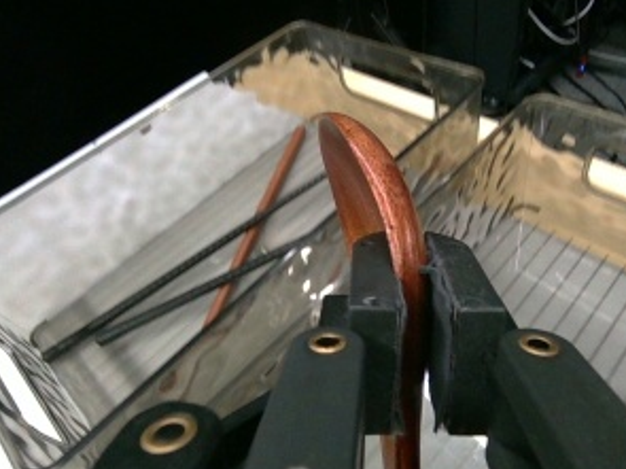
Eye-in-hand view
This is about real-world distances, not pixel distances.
dist the spot at x=474, y=465 to the spot at x=429, y=467:
19 millimeters
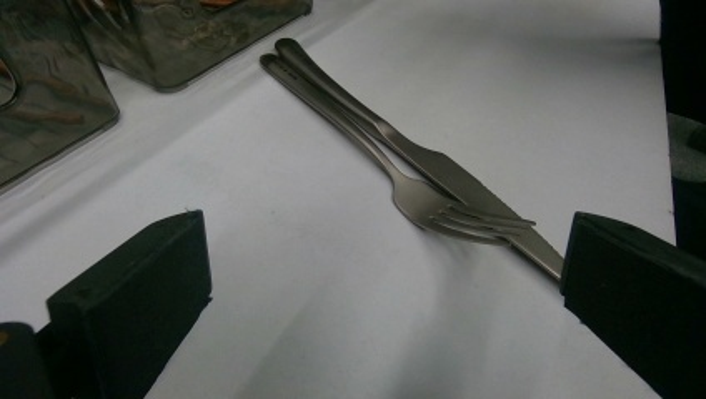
dist the spot at x=546, y=42 to the fork at x=417, y=195:
219 millimeters
